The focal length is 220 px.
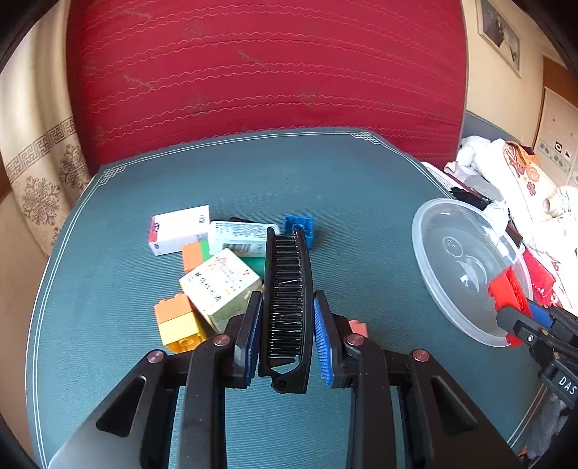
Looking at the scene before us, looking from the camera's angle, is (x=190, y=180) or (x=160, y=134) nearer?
(x=190, y=180)

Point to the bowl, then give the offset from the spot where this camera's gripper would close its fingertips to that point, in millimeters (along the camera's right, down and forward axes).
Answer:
(433, 234), offset (202, -44, 121)

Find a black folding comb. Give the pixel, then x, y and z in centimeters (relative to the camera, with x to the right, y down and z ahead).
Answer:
(287, 267), at (0.2, 1.5, 12.3)

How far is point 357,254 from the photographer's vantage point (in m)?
0.241

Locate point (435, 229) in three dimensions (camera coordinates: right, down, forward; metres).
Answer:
(0.208, -0.016, 0.255)

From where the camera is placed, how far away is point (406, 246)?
9.84 inches

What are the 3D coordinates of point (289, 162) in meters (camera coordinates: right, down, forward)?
(0.010, -0.143, 0.386)

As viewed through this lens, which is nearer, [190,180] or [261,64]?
[190,180]

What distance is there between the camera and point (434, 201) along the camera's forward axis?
25.3cm

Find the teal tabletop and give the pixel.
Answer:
(108, 360)

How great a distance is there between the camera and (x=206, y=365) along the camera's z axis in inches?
2.42

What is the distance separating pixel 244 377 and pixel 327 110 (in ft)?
2.300

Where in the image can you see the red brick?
(506, 292)

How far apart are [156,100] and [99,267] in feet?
1.516

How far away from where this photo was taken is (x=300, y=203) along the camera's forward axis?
0.302 meters

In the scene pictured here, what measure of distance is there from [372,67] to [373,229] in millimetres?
636

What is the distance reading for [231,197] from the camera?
0.308m

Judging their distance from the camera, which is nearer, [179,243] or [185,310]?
[185,310]

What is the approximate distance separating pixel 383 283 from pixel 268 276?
14.8cm

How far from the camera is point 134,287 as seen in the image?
7.76 inches

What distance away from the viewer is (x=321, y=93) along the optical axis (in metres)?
0.547
